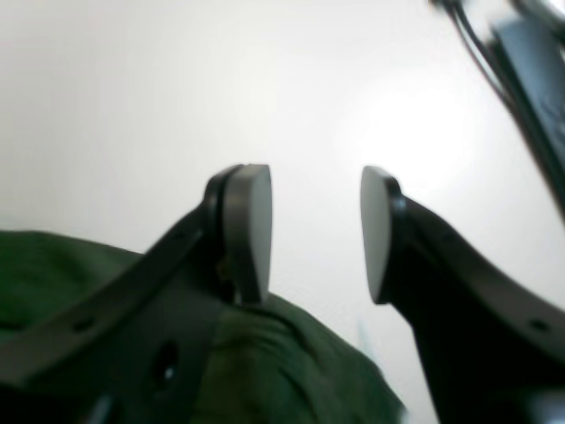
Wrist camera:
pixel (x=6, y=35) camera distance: 23.3 cm.
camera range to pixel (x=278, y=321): 19.7 cm.
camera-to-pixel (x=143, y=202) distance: 21.3 cm.
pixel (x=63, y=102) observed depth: 22.5 cm.
